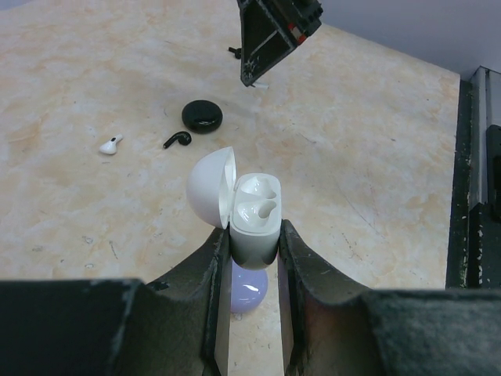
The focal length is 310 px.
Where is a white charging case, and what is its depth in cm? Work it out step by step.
Pixel: (246, 205)
Opposite edges: (204, 157), (276, 245)
Apparent size = sqrt((276 - 204)**2 + (245 - 157)**2) = 114 px
True size ~ 4.5 cm
Depth = focal length * true size / apparent size = 310 * 4.5 / 114 = 12.2 cm
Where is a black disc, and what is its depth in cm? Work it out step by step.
Pixel: (202, 115)
Opposite edges: (182, 117), (222, 117)
Apparent size = 222 - 182 = 40 px
True size ~ 4.8 cm
Depth = focal length * true size / apparent size = 310 * 4.8 / 40 = 37.2 cm
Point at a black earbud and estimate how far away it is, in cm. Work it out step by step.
Pixel: (182, 136)
Opposite edges: (167, 140), (191, 137)
Apparent size = sqrt((191 - 167)**2 + (140 - 137)**2) = 24 px
True size ~ 2.6 cm
Depth = focal length * true size / apparent size = 310 * 2.6 / 24 = 33.6 cm
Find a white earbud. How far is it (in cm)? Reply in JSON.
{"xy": [108, 148], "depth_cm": 32.1}
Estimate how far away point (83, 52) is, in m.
0.44
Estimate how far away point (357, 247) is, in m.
0.30
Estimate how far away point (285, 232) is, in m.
0.12
